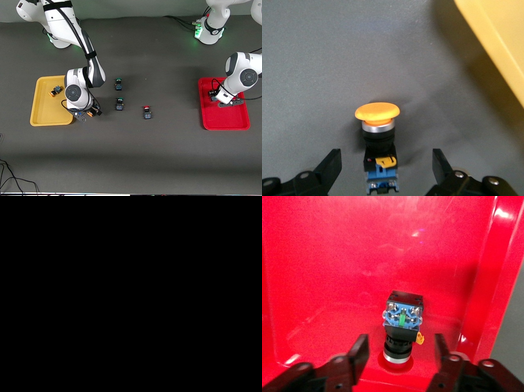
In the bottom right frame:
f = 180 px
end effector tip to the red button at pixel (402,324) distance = 26mm
